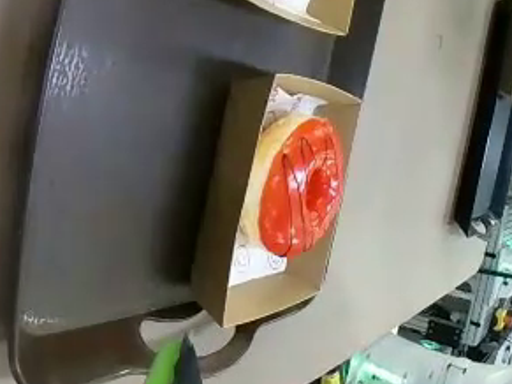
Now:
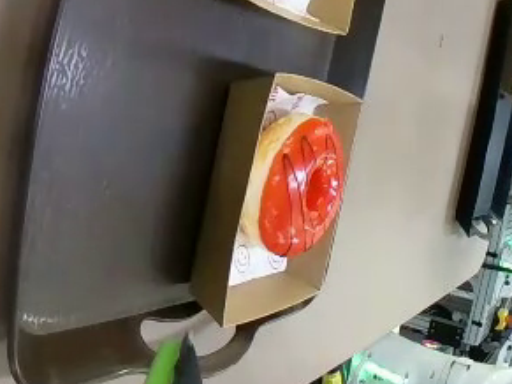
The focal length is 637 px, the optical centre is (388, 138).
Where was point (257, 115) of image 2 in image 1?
[257, 115]
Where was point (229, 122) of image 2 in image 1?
[229, 123]
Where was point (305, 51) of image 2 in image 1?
[304, 52]
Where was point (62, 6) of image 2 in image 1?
[63, 6]
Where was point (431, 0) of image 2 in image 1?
[431, 1]
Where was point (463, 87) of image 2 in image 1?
[462, 87]
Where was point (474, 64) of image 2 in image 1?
[473, 64]
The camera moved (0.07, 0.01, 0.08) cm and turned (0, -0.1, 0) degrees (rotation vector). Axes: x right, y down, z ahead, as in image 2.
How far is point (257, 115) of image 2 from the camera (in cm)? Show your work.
In image 1: (257, 115)
Lens distortion: small
With the camera's turn undone = (257, 115) rotated by (0, 0.1, 0) degrees = (258, 115)
Shift in x = 258 − 257 = 1 px, too small to triangulate
Depth by eye ≈ 34.1 cm
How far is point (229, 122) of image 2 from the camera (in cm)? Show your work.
In image 1: (229, 123)
Lens distortion: small
With the camera's turn undone = (229, 123) rotated by (0, 0.1, 0) degrees = (230, 123)
Shift in x = 230 − 229 = 1 px, too small to triangulate
Depth by eye ≈ 35.7 cm
